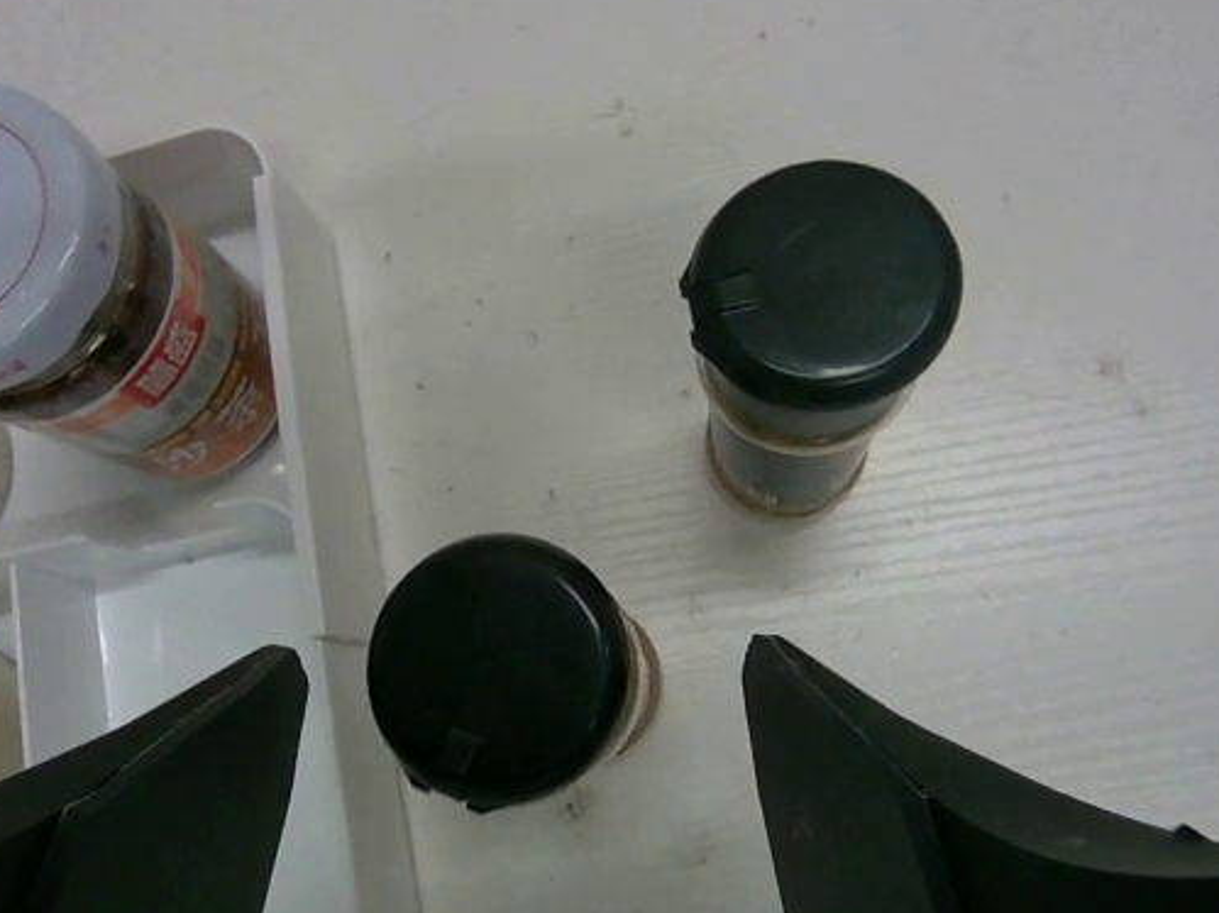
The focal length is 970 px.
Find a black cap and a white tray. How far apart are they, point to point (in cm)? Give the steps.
Black cap: pixel (824, 279), depth ≈ 14.5 cm
White tray: pixel (123, 584), depth ≈ 26.3 cm
Difference across the image ≈ 16.7 cm
Depth difference = 26.3 − 14.5 = 11.8 cm
Total distance = √(difference across the image² + depth difference²) = √(16.7² + 11.8²) = 20.4 cm
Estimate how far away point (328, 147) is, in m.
0.284
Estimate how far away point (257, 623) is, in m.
0.257
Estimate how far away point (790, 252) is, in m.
0.146
